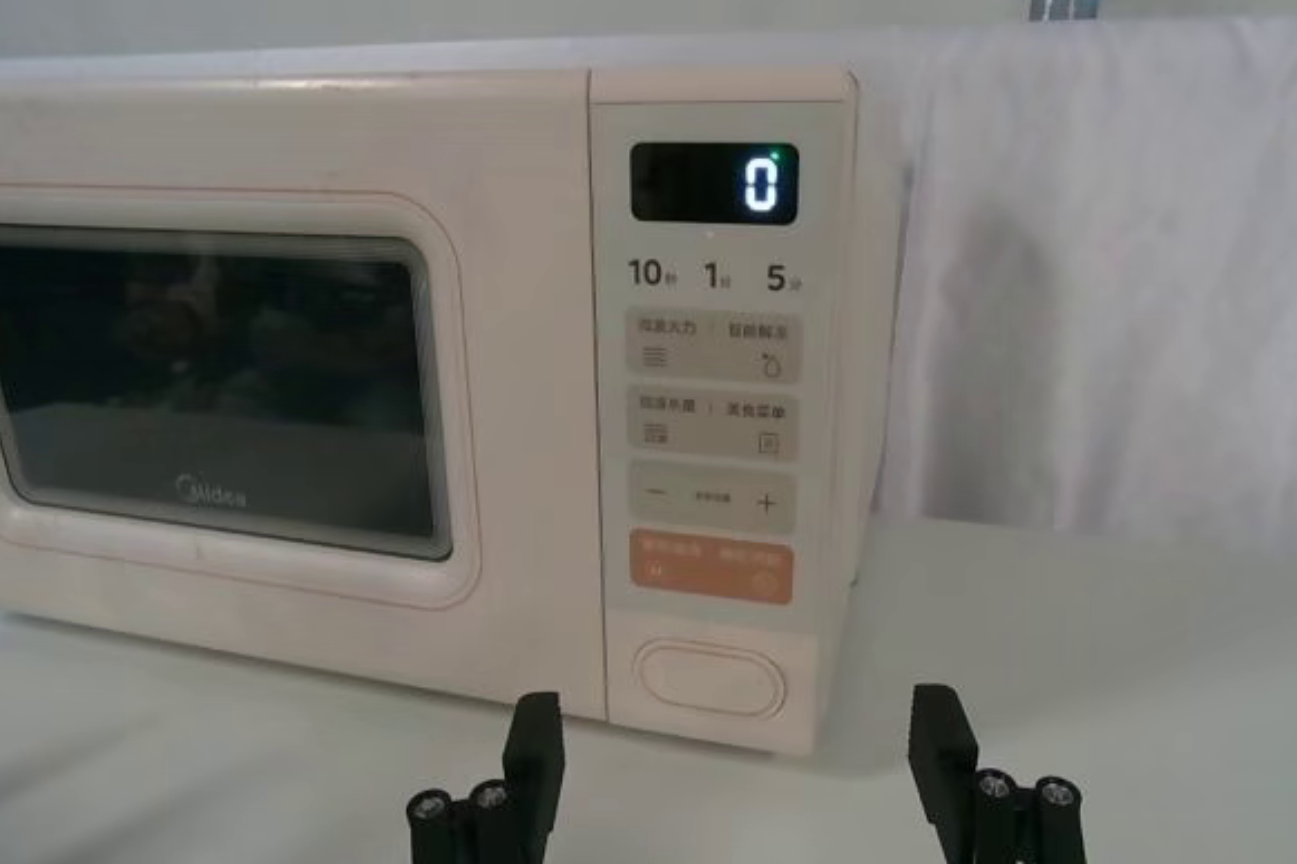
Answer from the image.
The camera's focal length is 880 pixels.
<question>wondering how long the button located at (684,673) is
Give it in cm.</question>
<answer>5.7</answer>
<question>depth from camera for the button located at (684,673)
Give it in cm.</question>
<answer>33.2</answer>
